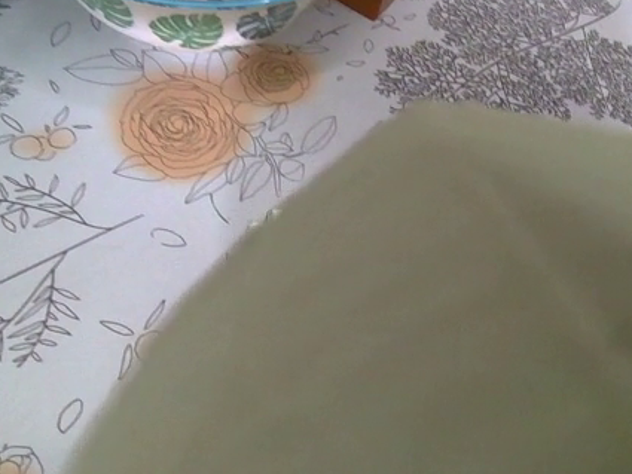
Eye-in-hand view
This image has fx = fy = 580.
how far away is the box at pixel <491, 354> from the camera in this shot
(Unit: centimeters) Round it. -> 19 centimetres
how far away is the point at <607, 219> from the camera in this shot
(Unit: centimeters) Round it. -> 21 centimetres
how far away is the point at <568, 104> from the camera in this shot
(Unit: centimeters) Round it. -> 24 centimetres
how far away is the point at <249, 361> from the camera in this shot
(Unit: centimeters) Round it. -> 18 centimetres
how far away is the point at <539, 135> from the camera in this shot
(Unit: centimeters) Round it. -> 23 centimetres
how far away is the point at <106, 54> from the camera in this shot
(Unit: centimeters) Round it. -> 21 centimetres
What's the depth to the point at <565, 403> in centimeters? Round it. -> 19 centimetres
